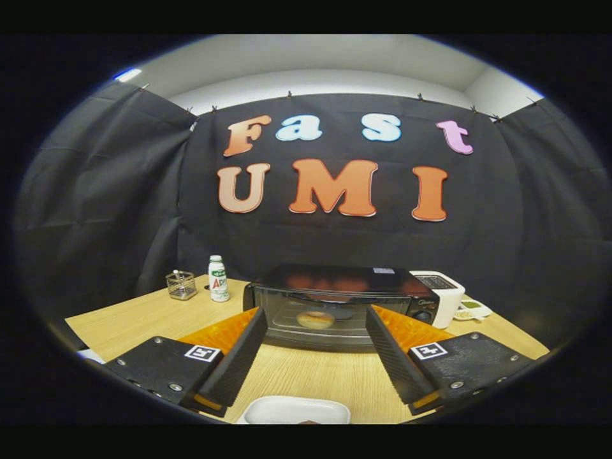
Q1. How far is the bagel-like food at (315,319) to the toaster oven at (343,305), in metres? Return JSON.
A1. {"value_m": 0.074}

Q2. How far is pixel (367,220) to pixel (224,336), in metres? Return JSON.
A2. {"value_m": 0.795}

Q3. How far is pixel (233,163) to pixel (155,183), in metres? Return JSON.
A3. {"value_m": 0.471}

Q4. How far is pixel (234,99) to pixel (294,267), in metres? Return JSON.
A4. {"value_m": 1.204}

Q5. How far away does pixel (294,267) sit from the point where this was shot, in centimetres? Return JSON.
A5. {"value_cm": 55.2}

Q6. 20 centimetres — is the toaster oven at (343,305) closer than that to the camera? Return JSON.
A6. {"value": false}

